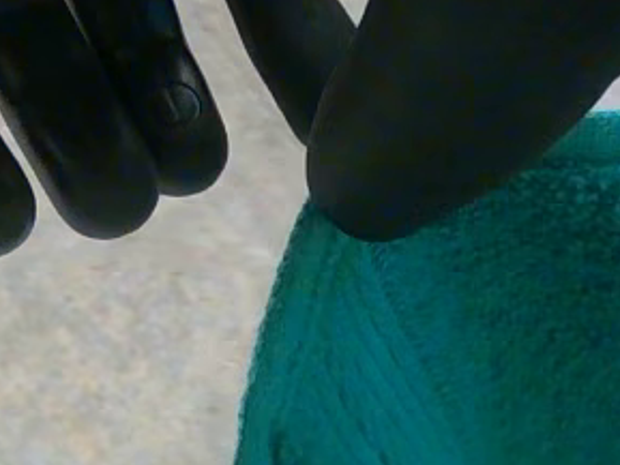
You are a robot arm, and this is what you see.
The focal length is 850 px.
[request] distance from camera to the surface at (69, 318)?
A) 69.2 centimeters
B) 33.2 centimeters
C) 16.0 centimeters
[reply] A
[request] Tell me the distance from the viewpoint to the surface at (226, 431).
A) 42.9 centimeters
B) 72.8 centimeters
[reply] B
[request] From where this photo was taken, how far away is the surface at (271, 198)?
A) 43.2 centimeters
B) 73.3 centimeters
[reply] B
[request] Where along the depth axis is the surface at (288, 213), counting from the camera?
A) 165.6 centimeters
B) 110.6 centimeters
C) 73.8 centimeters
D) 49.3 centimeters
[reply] C
